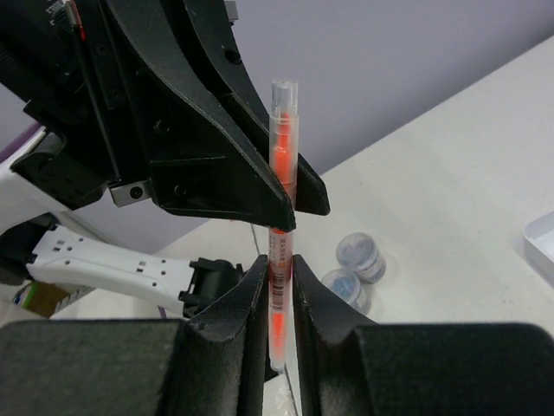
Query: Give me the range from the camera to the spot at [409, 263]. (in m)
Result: 0.482 m
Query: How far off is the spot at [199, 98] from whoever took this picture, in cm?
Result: 12.6 cm
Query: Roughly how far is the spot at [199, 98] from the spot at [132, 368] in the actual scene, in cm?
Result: 11.2 cm
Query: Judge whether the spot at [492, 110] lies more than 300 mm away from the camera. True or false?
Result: True
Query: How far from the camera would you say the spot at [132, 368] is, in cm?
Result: 3.2 cm
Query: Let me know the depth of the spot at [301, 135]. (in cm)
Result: 68.0 cm
